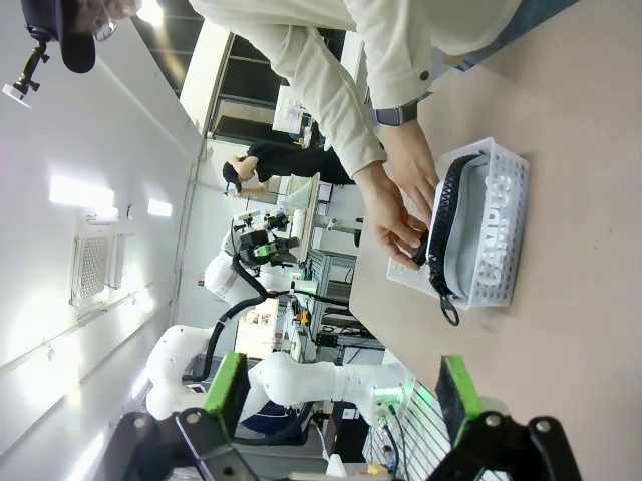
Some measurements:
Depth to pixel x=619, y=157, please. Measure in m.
Approximately 0.27 m.
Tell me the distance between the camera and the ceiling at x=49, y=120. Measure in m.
The camera is 1.59 m from the ceiling at x=49, y=120.
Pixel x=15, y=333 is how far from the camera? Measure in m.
1.56 m.
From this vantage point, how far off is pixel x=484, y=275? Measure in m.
Its depth is about 0.41 m.
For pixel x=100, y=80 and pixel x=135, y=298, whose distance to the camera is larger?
Pixel x=135, y=298 is deeper.
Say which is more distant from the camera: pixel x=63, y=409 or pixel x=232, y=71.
Pixel x=232, y=71 is farther.
